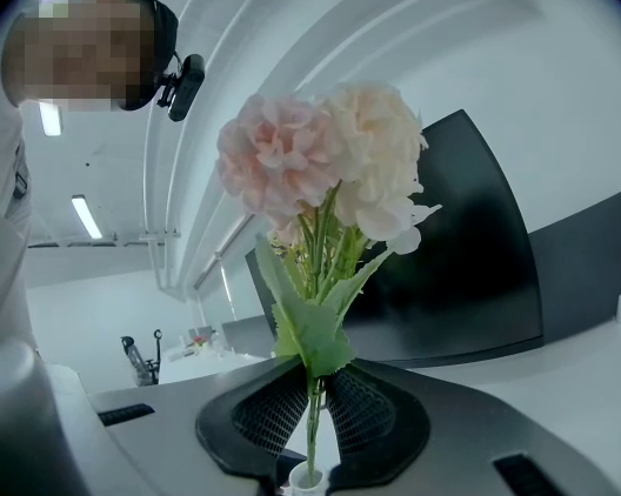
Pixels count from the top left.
Query: How far is the point at column 382, row 275 to the point at column 366, row 119 in centimetres? Number only.
Result: 25.0
Query: How far does the point at column 366, row 119 lie from the point of view of this shot in centimetres? Number only.
Result: 8.1
Query: From where this photo was taken, how far away is the point at column 472, row 324 in centimetres? Number only.
Result: 19.1
Query: From this vantage point, how far off is the point at column 414, row 380 in centimetres? Number only.
Result: 5.5
Query: which of the point at column 333, row 263 and the point at column 239, row 279 does the camera see from farther away
Result: point at column 239, row 279
Query: Tell me: the point at column 231, row 268 or the point at column 382, row 275, which is nearer the camera?
Result: point at column 382, row 275
